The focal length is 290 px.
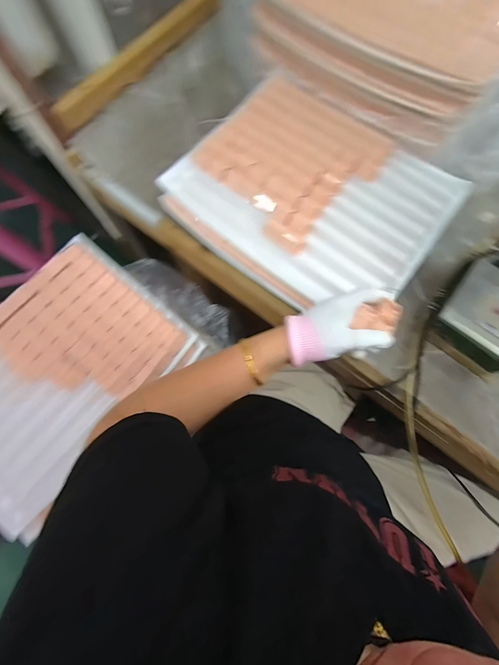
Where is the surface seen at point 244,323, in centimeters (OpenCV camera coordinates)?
(-1.1, -2.1, 69.0)

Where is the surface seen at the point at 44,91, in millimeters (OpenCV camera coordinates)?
(-331, -390, 462)

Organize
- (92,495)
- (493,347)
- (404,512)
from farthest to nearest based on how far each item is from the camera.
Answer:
(404,512), (493,347), (92,495)

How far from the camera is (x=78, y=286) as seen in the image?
0.511 meters

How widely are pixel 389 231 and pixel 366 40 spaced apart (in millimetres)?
274

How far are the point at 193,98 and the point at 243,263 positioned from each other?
38.3 cm

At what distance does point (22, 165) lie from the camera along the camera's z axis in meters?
0.987

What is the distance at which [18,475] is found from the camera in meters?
0.447

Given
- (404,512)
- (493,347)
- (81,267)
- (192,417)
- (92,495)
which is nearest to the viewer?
(92,495)

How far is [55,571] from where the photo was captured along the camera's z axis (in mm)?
174

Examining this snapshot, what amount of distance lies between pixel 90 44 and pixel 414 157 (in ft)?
1.953

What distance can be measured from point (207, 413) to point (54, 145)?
55.8cm

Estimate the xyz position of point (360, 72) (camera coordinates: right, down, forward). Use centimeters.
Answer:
(17.1, -40.0, 43.9)

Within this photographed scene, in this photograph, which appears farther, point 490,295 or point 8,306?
point 8,306

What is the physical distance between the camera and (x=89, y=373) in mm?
469

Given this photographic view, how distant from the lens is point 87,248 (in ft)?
1.740

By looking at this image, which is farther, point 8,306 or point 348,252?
point 8,306

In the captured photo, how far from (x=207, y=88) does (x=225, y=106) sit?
0.061 metres

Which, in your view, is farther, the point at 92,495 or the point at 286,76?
the point at 286,76

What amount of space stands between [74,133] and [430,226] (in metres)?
0.637

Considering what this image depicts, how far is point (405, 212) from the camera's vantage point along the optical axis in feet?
1.492

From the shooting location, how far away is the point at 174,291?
2.160 ft

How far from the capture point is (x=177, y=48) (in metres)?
0.567
